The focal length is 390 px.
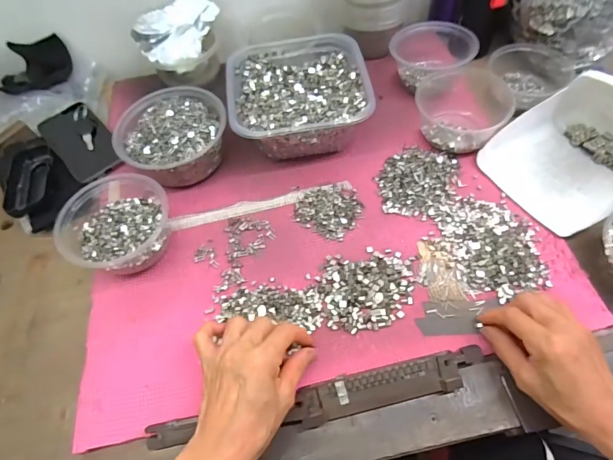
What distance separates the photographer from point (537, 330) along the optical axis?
321 mm

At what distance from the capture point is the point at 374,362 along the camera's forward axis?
37.5 cm

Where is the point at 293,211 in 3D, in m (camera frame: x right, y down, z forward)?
(-0.016, -0.023, 0.474)

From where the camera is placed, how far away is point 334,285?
0.41 m

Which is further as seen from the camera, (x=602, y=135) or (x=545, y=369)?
(x=602, y=135)

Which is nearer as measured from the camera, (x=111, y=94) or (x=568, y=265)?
(x=568, y=265)

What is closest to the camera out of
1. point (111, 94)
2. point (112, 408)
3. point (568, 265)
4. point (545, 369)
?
point (545, 369)

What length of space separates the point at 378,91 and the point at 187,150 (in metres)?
0.29

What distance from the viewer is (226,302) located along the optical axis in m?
0.42

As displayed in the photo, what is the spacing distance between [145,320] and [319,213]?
0.22m

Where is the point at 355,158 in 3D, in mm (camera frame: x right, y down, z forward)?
(65, -95, 514)

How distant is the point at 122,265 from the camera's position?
41.8 cm

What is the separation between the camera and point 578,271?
1.318ft

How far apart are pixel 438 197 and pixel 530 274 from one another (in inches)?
5.19

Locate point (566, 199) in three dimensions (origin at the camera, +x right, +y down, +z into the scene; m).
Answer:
(0.304, -0.036, 0.444)

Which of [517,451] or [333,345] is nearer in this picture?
[333,345]

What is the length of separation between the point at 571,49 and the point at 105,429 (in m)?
0.71

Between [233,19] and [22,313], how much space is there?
48.6cm

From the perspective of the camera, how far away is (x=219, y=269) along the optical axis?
1.459 feet

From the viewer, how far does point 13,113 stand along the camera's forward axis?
1.975ft

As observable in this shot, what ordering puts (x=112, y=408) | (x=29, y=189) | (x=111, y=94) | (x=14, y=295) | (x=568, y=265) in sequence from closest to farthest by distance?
(x=112, y=408) < (x=568, y=265) < (x=14, y=295) < (x=29, y=189) < (x=111, y=94)

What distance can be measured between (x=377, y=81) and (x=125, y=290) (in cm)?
44.0

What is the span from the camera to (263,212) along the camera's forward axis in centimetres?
47.7
